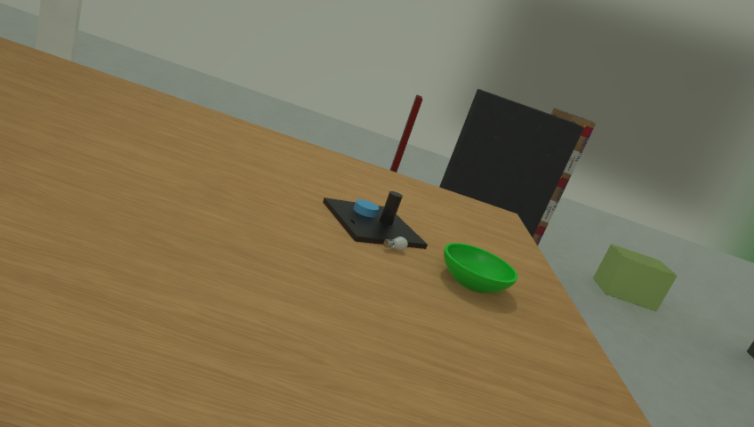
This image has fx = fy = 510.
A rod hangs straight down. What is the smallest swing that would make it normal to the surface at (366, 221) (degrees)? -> 1
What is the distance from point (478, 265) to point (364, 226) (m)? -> 0.196
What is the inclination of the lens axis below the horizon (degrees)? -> 18
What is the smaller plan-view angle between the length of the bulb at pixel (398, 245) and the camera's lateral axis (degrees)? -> 34
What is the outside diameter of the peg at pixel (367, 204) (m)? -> 0.043
